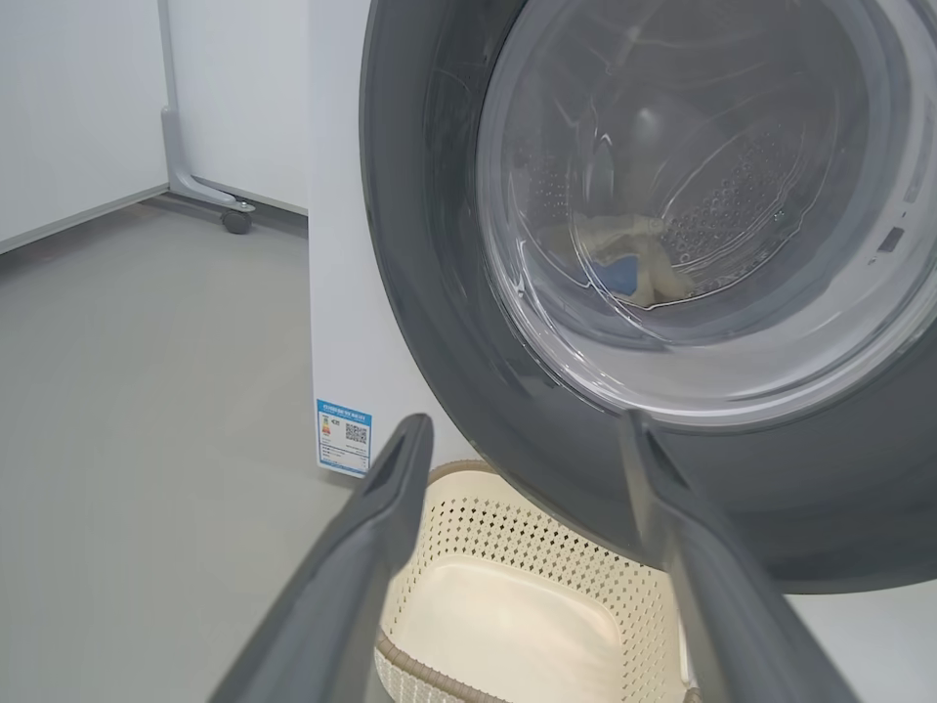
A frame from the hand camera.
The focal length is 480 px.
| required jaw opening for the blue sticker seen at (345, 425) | 5.7 centimeters. |
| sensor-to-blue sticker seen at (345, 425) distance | 50.5 centimeters. |
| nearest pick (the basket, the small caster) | The basket. |
